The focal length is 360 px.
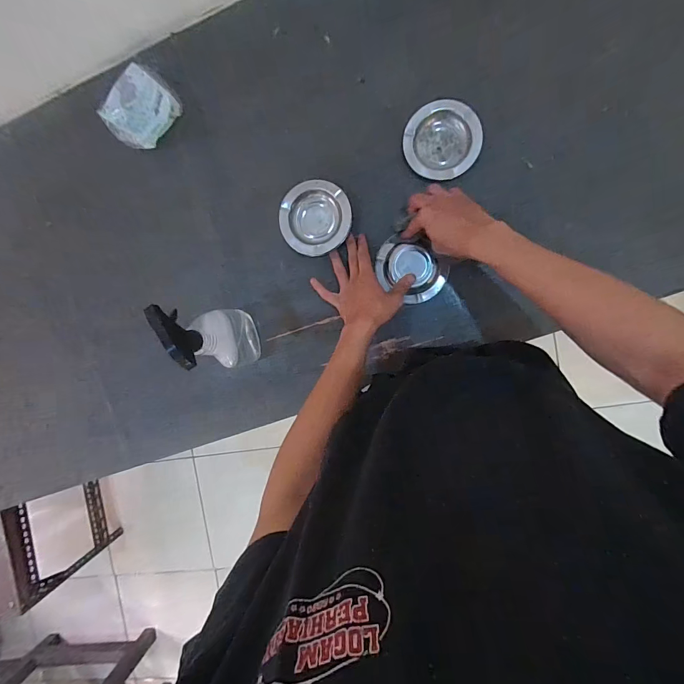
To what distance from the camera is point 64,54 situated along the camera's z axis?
2.069 ft

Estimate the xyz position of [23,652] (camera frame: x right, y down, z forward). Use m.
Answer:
(-1.506, 1.467, 1.703)

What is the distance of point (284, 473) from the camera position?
1.252 ft

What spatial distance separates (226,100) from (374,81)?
0.851 ft

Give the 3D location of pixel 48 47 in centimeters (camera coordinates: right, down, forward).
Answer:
(-50.4, -50.5, 61.9)

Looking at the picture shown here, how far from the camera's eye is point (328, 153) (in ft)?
2.059

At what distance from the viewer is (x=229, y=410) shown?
660mm

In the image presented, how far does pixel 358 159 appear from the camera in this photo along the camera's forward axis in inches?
24.12

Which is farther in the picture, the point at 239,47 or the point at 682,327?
the point at 239,47

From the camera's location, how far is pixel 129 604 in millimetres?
1600

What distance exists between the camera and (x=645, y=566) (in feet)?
0.871

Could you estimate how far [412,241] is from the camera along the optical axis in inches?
22.77

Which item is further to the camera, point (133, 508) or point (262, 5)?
point (133, 508)

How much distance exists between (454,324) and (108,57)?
0.782m

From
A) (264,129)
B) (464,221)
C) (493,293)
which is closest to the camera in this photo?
(464,221)

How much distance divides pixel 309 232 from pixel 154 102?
12.98 inches

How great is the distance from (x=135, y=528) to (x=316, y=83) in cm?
180.3

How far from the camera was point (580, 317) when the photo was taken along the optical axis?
0.364 metres

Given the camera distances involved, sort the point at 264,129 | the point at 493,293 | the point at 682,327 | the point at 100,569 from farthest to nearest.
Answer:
the point at 100,569
the point at 264,129
the point at 493,293
the point at 682,327

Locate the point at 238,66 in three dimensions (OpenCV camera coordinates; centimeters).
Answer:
(-17.8, -47.3, 61.9)

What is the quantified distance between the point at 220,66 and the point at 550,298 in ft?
2.126

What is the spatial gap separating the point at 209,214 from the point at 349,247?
0.263 metres

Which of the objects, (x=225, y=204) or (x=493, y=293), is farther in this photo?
(x=225, y=204)
